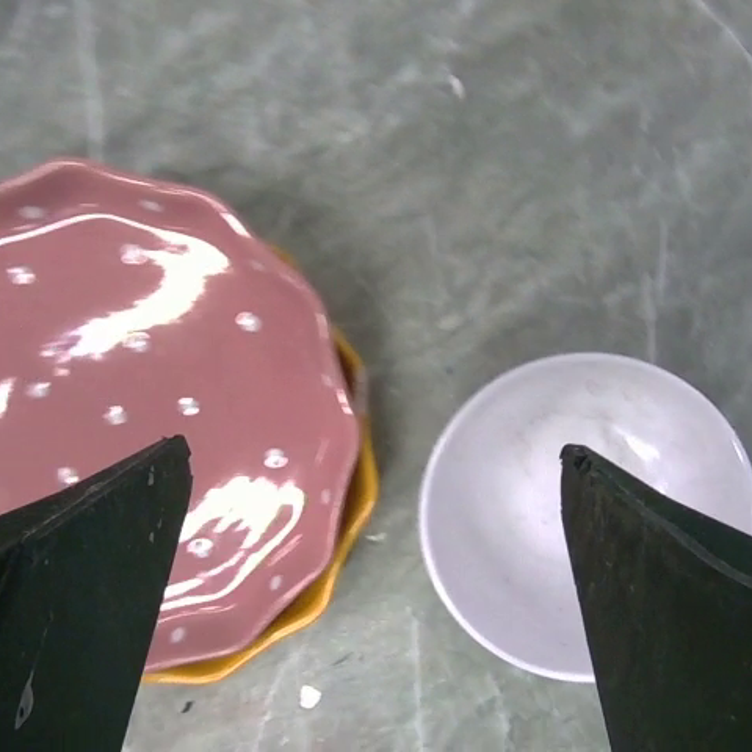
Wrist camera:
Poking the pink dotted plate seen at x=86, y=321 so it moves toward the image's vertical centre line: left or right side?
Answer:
Left.
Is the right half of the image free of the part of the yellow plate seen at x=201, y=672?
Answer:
Yes.
